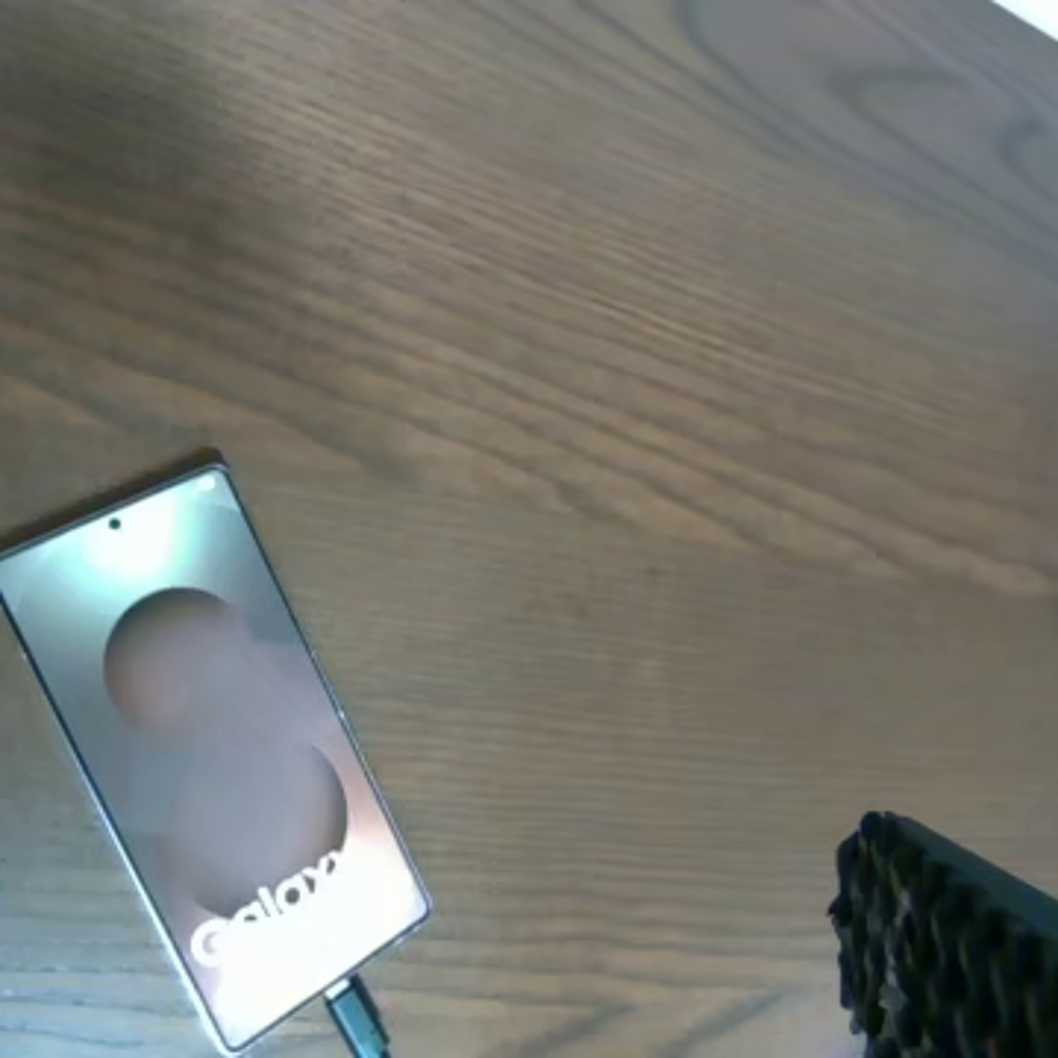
### I'm curious how wide the phone at pixel x=201, y=715 is.
about 0.076 metres

### Figure out the length of the phone at pixel x=201, y=715.
about 0.162 metres

### How far away does the phone at pixel x=201, y=715 sit from the point where this was shot?
about 0.294 metres

